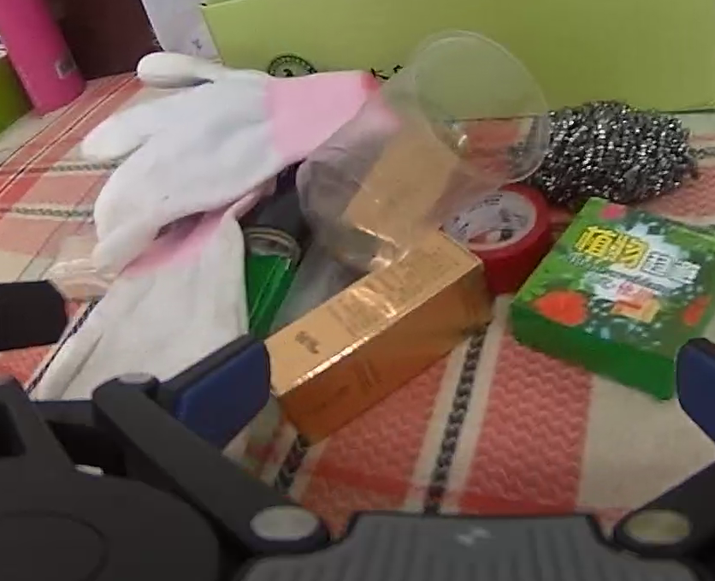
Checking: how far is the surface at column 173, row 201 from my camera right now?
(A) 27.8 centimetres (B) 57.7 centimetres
A

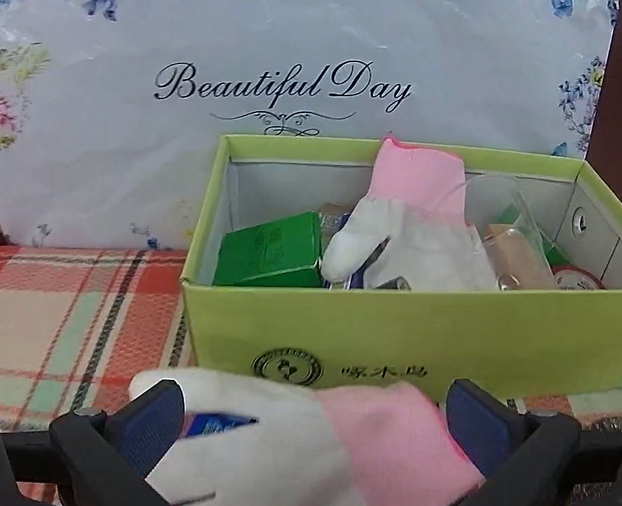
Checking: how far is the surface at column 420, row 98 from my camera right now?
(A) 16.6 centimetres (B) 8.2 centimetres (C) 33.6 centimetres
C

